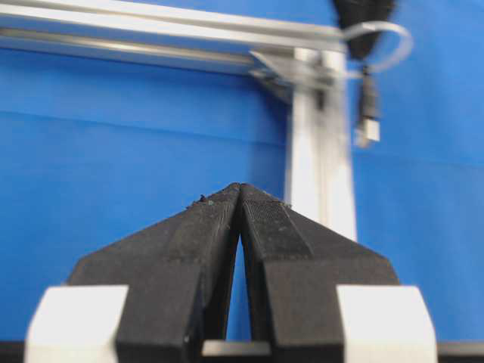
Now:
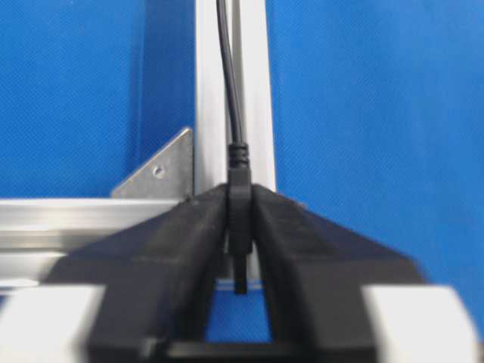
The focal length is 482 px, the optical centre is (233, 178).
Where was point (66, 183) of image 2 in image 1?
out of view
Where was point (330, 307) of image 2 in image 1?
on the gripper
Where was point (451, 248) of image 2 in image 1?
out of view
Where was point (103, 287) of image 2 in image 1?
on the gripper
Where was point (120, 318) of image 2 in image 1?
on the gripper
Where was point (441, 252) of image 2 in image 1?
out of view
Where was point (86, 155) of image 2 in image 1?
out of view
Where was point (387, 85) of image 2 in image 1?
out of view
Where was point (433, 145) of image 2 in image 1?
out of view
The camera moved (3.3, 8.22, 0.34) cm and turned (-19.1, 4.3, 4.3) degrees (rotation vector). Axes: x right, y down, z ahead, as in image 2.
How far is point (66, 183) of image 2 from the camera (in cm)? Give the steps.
In image 1: out of view, so can't triangulate
Estimated depth ≈ 19.4 cm
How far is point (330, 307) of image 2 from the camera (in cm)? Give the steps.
In image 1: it moves with the camera, so can't triangulate
Estimated depth ≈ 6.5 cm
